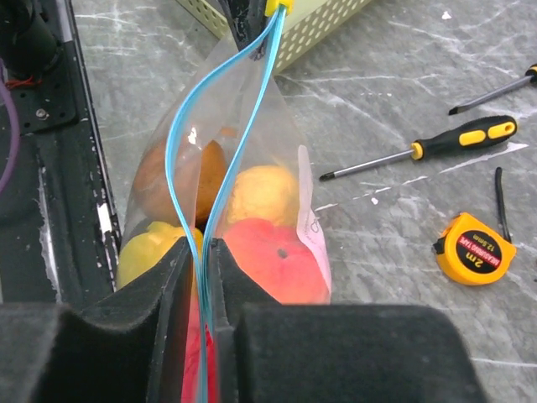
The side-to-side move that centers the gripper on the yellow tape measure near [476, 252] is 24.1 cm to the right.
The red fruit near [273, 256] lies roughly 7.8 cm from the fingertips.
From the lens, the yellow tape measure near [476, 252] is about 32.5 cm away.
